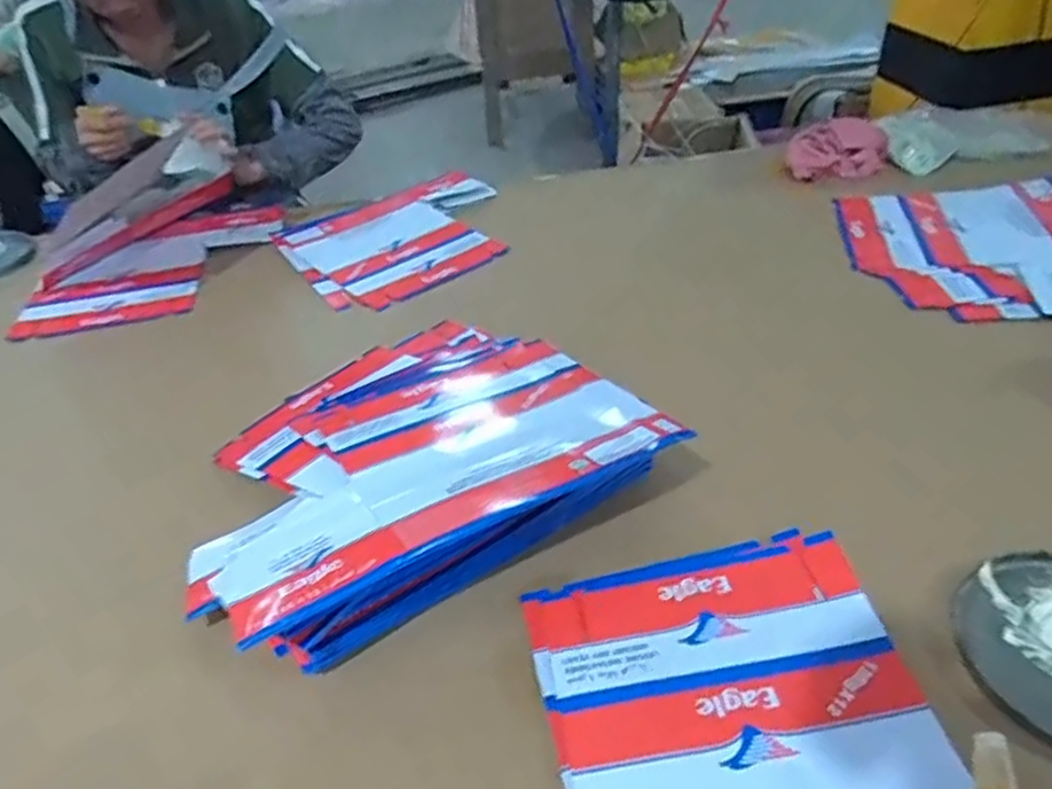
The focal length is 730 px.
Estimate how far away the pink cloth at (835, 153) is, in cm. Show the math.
Edge pixels: (784, 154), (887, 148)
Real size ≈ 16.7 cm
Size in pixels = sqrt((887 - 784)^2 + (154 - 148)^2) = 103 px
Distance = focal length * real size / size in pixels = 730 * 16.7 / 103 = 118.4 cm
